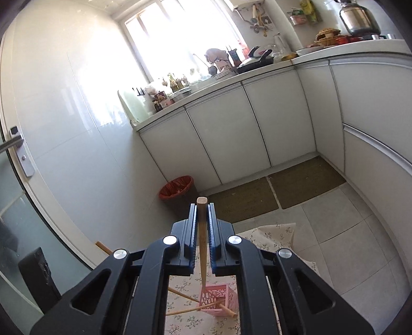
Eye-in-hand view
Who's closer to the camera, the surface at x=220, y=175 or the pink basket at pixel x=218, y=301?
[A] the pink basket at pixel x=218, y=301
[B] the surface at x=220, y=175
[A] the pink basket at pixel x=218, y=301
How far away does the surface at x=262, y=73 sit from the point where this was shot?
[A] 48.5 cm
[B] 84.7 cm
[B] 84.7 cm
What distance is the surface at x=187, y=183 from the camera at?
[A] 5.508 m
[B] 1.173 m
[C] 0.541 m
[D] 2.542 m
[B] 1.173 m
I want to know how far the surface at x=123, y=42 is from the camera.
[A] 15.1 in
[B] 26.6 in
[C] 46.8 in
[C] 46.8 in
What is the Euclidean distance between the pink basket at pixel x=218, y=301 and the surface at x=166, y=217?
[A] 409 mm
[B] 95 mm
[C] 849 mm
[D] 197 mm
[C] 849 mm
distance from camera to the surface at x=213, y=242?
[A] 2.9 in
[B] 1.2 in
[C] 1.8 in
[A] 2.9 in
